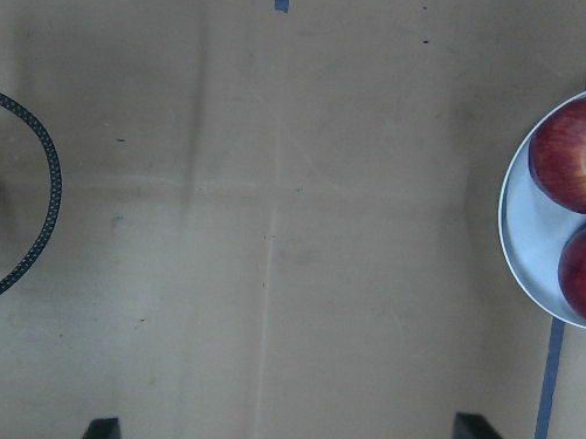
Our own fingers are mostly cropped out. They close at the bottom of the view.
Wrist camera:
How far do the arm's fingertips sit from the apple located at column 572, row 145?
Around 0.29 meters
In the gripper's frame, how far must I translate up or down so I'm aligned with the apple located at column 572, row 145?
Up: 0.09 meters
